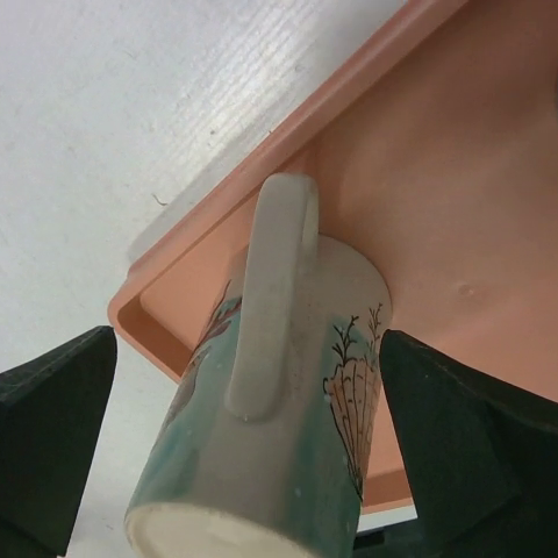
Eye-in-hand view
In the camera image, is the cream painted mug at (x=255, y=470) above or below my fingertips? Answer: The cream painted mug at (x=255, y=470) appears below the fingertips in the camera image.
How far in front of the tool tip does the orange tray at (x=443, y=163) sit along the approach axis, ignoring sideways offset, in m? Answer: Approximately 0.080 m.
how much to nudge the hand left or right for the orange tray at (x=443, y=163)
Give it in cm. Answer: Around 8.2 cm right.
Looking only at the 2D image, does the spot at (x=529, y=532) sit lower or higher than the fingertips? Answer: In the 2D image, the spot at (x=529, y=532) appears lower than the fingertips.
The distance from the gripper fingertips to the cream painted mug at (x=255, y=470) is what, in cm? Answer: About 4.1 cm from the cream painted mug at (x=255, y=470).
